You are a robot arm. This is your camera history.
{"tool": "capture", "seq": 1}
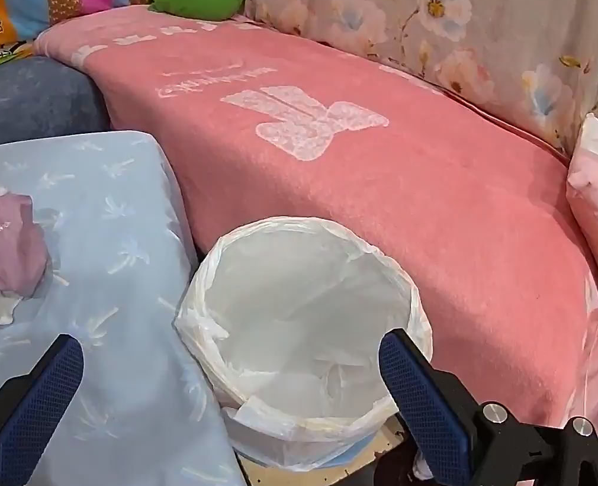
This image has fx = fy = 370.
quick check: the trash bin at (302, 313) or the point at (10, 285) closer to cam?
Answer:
the point at (10, 285)
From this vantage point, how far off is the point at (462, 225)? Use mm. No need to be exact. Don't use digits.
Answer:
four hundred sixty-two millimetres
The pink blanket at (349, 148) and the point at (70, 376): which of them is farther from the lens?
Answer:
the pink blanket at (349, 148)
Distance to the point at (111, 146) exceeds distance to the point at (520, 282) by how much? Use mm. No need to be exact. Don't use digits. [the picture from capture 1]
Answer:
eighty-nine millimetres
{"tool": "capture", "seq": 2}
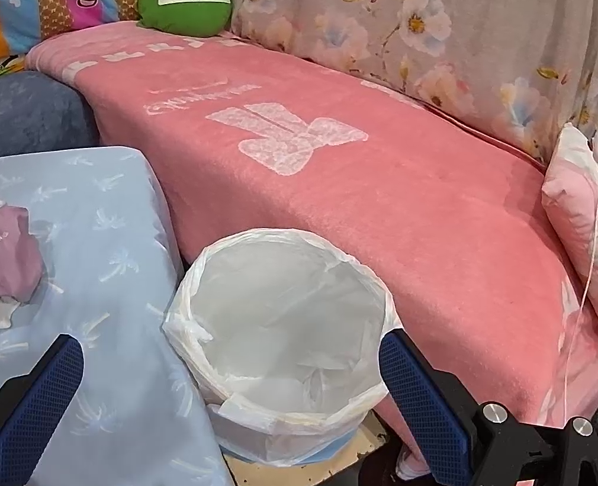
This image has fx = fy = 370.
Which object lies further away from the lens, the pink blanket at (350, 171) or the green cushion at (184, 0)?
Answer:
the green cushion
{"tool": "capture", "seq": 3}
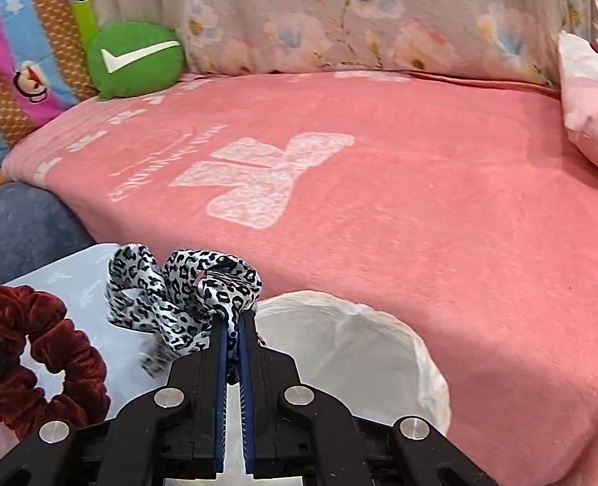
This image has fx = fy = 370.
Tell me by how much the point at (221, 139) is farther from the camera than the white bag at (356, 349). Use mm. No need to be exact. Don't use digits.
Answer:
two hundred eighty millimetres
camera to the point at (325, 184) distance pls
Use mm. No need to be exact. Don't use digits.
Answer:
four hundred ninety-eight millimetres
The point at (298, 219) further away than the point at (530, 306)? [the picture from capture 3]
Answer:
yes
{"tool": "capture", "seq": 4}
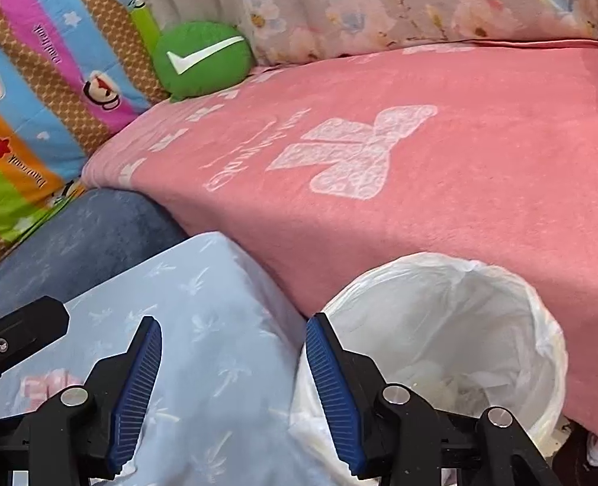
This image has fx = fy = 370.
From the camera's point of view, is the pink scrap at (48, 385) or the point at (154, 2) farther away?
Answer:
the point at (154, 2)
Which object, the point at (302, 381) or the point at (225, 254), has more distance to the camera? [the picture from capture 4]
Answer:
the point at (225, 254)
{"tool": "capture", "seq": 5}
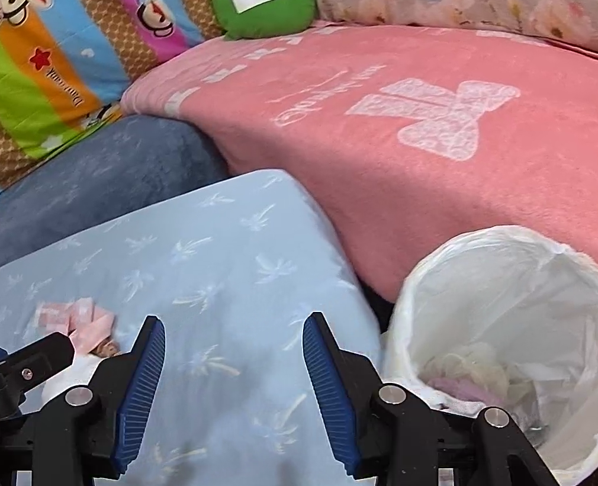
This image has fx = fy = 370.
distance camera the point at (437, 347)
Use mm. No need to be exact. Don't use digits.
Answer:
four hundred nine millimetres
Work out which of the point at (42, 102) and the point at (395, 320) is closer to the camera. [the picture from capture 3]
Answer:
the point at (395, 320)
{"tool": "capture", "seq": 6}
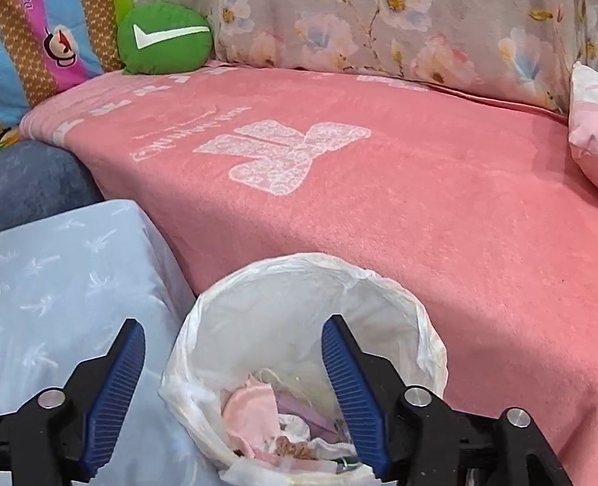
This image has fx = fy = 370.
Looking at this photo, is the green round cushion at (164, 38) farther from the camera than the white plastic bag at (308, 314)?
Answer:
yes
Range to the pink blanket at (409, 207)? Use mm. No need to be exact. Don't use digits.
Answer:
four hundred forty-three millimetres
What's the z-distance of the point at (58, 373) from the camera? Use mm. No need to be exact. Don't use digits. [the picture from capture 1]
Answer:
eighty-four millimetres
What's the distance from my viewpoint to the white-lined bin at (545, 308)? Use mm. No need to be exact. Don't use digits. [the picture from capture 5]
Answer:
three hundred thirty-seven millimetres
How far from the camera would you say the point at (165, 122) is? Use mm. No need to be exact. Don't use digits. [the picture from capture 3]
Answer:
eight hundred two millimetres
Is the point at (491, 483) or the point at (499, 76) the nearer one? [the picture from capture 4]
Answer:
the point at (491, 483)
